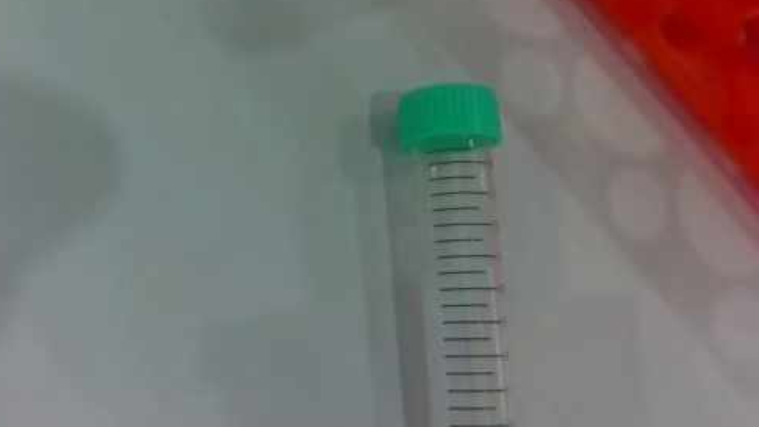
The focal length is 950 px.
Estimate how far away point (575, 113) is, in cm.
21.8
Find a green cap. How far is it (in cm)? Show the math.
Position in the image: (443, 116)
Opposite edges: (397, 121), (498, 113)
Apparent size = √((498 - 397)² + (121 - 113)²) = 101 px
True size ≈ 2.0 cm
Distance from the camera = focal length · true size / apparent size = 950 · 2.0 / 101 = 18.8 cm
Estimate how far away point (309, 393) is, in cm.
17.9
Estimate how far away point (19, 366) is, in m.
0.163
